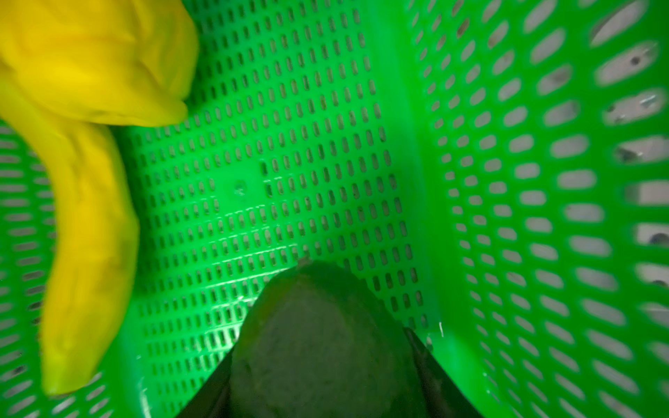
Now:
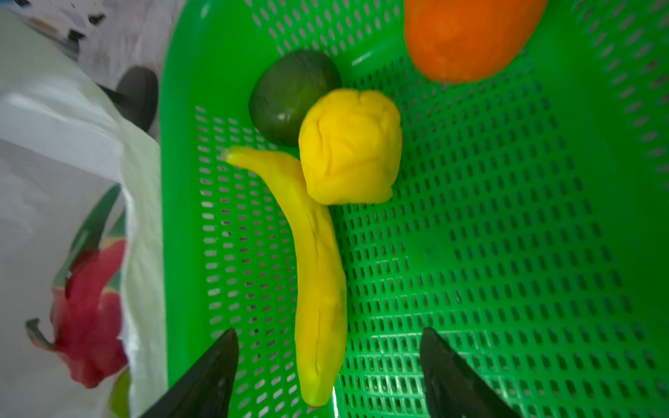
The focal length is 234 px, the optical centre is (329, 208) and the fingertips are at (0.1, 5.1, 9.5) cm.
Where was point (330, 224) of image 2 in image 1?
[110, 154]
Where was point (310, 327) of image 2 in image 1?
[59, 293]
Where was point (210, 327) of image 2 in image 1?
out of view
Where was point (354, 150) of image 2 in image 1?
[59, 14]
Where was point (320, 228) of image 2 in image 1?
[88, 159]
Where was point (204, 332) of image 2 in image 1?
out of view
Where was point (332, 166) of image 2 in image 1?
[26, 39]
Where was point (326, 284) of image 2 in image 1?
[92, 234]
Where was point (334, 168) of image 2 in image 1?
[30, 42]
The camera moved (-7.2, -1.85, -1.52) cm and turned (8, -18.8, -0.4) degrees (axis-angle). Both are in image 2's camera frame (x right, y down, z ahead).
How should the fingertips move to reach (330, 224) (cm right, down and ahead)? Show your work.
Same point in image 1: (110, 154)
Lens distortion: small
Corrected for the turn = (110, 154) rotated by (-8, 18.8, 0.4) degrees = (226, 194)
Parallax in x = 226 - 330 = -104 px
Pixels from centre = 226 - 329 = -103 px
Depth = (focal length * move right - pixels from centre * move ahead) / parallax = (234 * (-7.2) - (-103) * (-1.52)) / (-104) = (-1684.8 - 156.56) / (-104) = -1841.36 / (-104) = 17.7 cm
Right of the camera = (x - centre x) * depth / focal length = (330 - 329) * 17.7 / 234 = 0.1 cm
Down from the camera = (y - centre y) * depth / focal length = (224 - 208) * 17.7 / 234 = 1.2 cm
Offset = (right, down, depth) - fingertips = (0.1, 1.2, 17.7) - (0.1, 5.1, 9.5) = (0.0, -3.9, 8.2) cm
Would the fingertips close on that exact spot? no
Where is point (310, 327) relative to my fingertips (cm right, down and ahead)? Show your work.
Same point in image 1: (59, 293)
Lens distortion: small
Corrected for the turn = (59, 293) rotated by (-8, 18.8, 0.4) degrees = (184, 304)
Parallax in x = 184 - 310 = -126 px
Pixels from centre = 184 - 329 = -145 px
Depth = (focal length * move right - pixels from centre * move ahead) / parallax = (234 * (-7.2) - (-145) * (-1.52)) / (-126) = (-1684.8 - 220.4) / (-126) = -1905.2 / (-126) = 15.1 cm
Right of the camera ~ -1.2 cm
Down from the camera ~ 7.2 cm
Offset = (right, down, depth) - fingertips = (-1.2, 7.2, 15.1) - (0.1, 5.1, 9.5) = (-1.3, 2.1, 5.6) cm
Would the fingertips close on that exact spot? no
